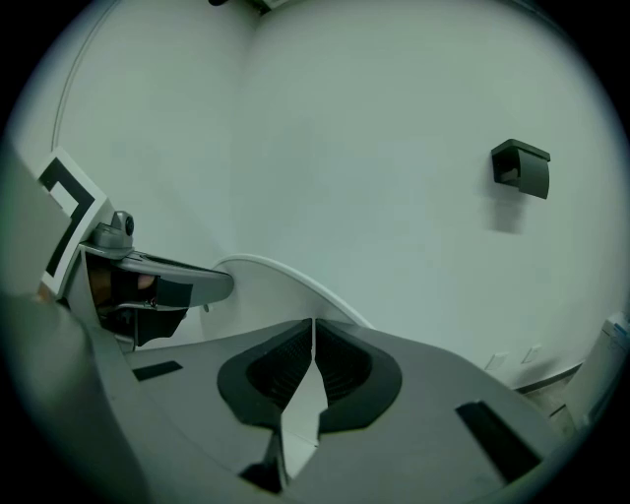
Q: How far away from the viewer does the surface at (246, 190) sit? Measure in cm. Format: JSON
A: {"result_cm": 60.3}
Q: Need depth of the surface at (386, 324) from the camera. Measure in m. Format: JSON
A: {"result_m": 0.463}
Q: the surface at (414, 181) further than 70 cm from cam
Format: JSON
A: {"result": false}
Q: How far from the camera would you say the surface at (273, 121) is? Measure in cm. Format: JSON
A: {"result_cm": 48.9}
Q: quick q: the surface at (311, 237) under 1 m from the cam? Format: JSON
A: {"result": true}
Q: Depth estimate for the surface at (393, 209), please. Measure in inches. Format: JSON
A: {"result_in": 15.5}
